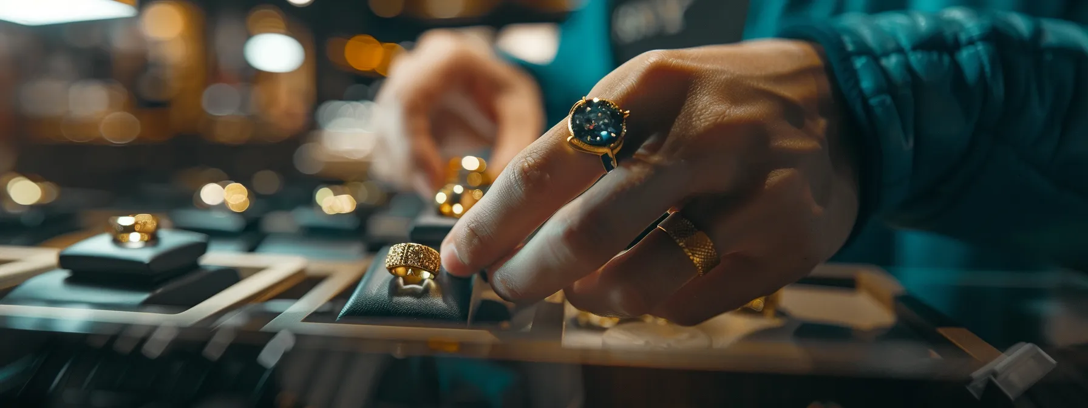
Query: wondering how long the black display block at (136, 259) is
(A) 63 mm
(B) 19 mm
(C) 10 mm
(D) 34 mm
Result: (A)
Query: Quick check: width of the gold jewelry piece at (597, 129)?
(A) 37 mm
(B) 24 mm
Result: (B)
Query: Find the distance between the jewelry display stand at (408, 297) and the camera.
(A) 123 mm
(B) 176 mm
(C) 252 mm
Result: (C)
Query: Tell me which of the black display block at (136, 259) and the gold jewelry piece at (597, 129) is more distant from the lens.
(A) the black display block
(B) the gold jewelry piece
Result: (A)
